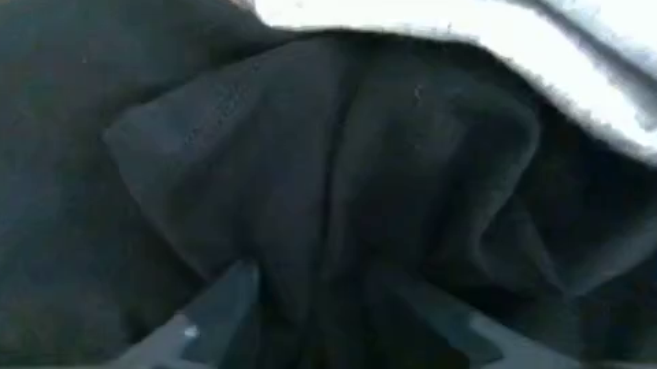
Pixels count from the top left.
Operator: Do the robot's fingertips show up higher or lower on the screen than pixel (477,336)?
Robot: higher
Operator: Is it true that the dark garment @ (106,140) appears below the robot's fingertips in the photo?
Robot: no
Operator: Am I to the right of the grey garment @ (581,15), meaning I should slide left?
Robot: no
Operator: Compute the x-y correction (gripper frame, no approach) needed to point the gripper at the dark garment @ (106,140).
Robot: left by 5.2 cm, then up by 3.2 cm
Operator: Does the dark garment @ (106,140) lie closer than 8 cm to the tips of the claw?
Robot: yes
